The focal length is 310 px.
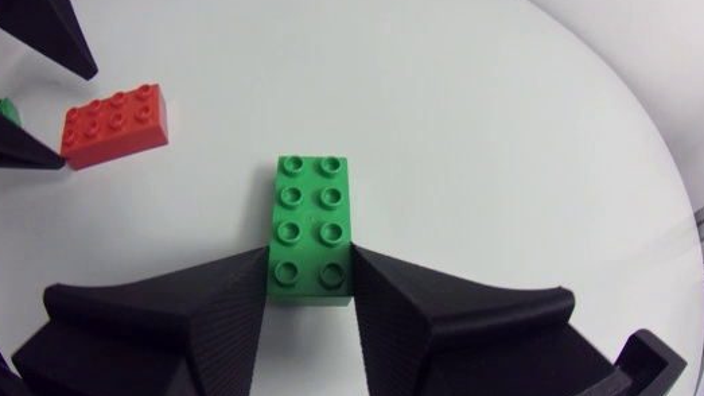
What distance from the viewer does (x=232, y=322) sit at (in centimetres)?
6.2

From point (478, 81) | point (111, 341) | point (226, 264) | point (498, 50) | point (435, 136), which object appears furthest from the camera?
point (498, 50)

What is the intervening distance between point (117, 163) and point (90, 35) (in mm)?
155

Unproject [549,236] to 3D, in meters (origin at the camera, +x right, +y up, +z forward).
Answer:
(0.138, -0.029, 0.180)

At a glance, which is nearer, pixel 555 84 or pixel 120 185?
pixel 120 185

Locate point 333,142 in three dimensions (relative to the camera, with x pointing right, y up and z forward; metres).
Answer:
(-0.010, 0.031, 0.168)

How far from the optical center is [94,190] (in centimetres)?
12.1

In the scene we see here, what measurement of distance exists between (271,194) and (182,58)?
122mm

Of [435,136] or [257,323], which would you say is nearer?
[257,323]

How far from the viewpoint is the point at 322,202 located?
125 millimetres

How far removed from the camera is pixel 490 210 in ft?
0.575

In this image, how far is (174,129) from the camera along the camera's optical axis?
0.485 feet

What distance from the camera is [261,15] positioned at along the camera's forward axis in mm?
206

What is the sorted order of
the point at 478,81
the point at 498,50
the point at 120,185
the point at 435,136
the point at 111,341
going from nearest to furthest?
the point at 111,341, the point at 120,185, the point at 435,136, the point at 478,81, the point at 498,50

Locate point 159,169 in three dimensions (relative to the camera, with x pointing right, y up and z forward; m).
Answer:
(-0.099, 0.014, 0.136)

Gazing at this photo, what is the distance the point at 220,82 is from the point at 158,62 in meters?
0.055

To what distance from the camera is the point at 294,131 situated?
6.50 inches

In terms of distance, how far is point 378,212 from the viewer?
0.515 ft

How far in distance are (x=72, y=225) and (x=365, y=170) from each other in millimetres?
165

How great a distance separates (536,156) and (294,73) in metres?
0.191

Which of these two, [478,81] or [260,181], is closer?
[260,181]

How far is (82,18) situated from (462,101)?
356 millimetres

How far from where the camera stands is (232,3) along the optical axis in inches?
8.14
